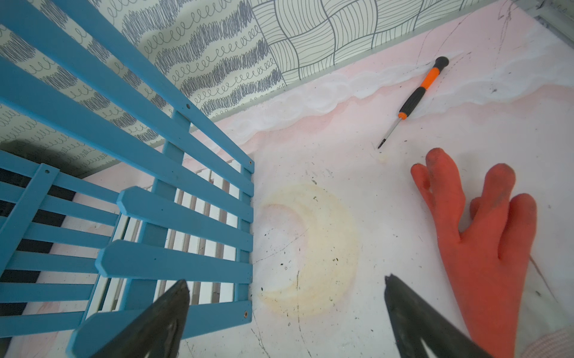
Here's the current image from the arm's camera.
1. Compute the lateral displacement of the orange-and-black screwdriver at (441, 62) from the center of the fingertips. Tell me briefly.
That's 20.3 cm right.
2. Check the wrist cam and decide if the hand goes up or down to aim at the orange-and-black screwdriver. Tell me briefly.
The gripper should go up.
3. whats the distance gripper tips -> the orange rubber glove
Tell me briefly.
Something like 17.2 cm.
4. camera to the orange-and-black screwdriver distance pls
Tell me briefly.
Somewhere near 26.2 cm.
